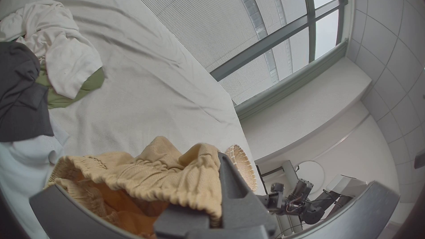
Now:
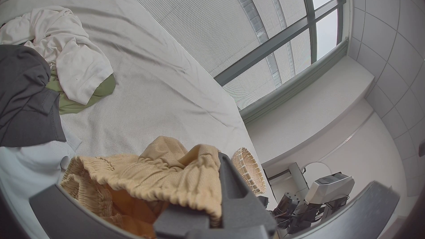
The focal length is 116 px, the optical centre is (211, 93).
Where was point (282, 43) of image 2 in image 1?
[281, 40]
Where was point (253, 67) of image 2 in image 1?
[250, 63]
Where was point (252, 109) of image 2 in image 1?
[247, 105]
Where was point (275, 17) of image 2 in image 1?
[276, 14]
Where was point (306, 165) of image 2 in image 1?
[300, 163]
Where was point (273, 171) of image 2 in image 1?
[266, 168]
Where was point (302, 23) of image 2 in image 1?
[302, 21]
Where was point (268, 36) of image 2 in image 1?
[268, 32]
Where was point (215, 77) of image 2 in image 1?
[211, 72]
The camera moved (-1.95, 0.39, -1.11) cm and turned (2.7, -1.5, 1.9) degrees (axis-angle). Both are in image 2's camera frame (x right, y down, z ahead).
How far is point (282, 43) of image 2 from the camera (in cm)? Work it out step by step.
In image 1: (281, 40)
Lens distortion: too large to triangulate
Depth ≈ 122.5 cm
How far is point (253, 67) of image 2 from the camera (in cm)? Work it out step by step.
In image 1: (250, 63)
Lens distortion: small
With the camera's turn undone = (250, 63) rotated by (-2.7, 1.5, -1.9) degrees = (252, 67)
Parallax in x = 252 − 253 = -1 px, too small to triangulate
Depth ≈ 142.1 cm
